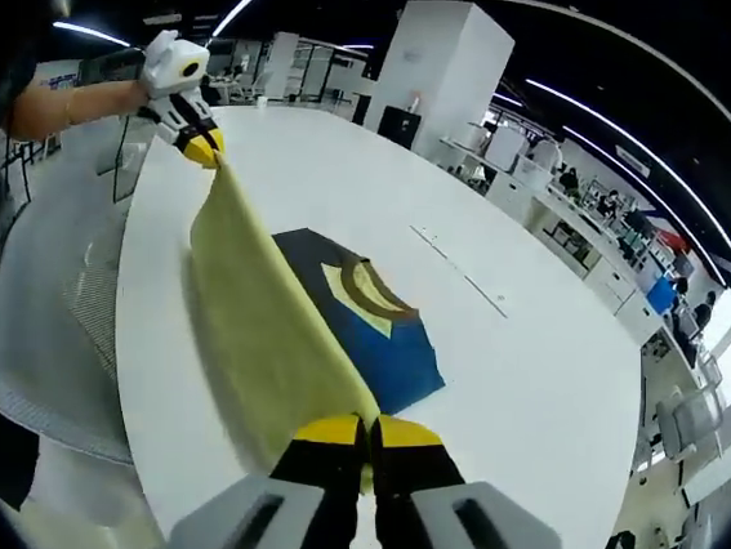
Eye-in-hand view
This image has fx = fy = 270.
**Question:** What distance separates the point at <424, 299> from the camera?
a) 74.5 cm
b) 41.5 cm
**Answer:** b

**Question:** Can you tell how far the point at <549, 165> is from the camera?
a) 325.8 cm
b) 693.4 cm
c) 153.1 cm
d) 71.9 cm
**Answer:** a

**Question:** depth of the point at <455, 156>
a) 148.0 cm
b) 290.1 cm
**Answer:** b

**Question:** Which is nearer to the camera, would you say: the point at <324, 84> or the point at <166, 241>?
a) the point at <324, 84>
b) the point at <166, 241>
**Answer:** b

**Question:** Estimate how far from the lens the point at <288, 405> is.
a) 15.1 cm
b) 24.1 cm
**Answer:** a

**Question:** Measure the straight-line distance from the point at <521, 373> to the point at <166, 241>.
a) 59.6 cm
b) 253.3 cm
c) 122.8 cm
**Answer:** a

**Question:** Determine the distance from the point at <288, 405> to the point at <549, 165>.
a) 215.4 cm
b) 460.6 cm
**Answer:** b

